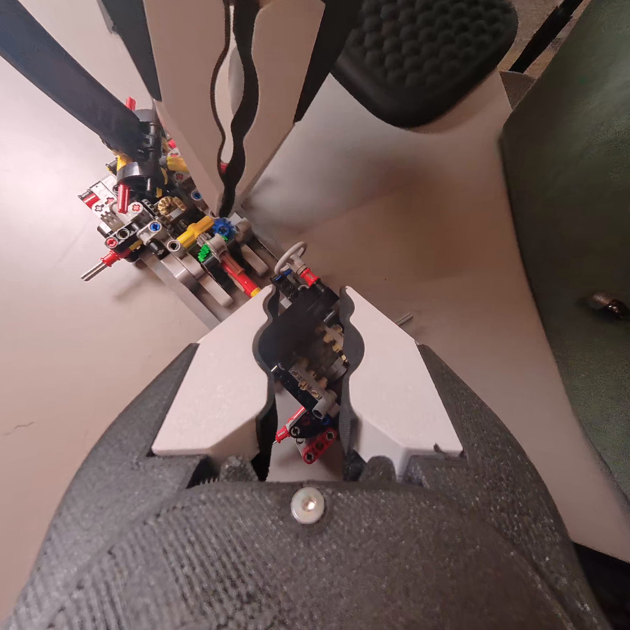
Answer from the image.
From where the picture was taken, the spot at pixel (368, 166) is about 8.9 inches away.
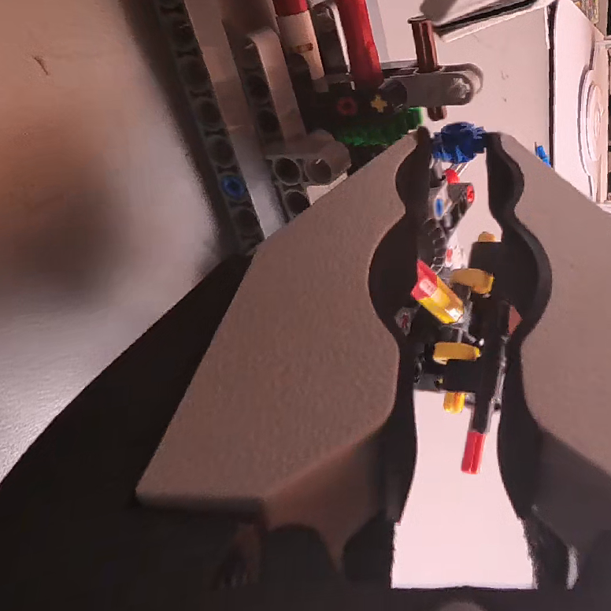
From where the picture was taken, the spot at pixel (577, 373) is about 2.9 inches away.
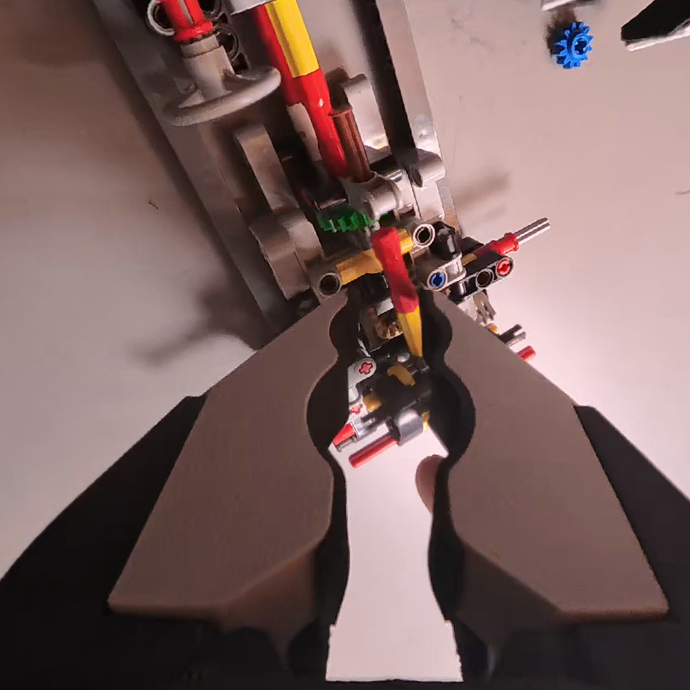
From where the picture was taken, the spot at pixel (151, 371) is about 7.1 inches away.
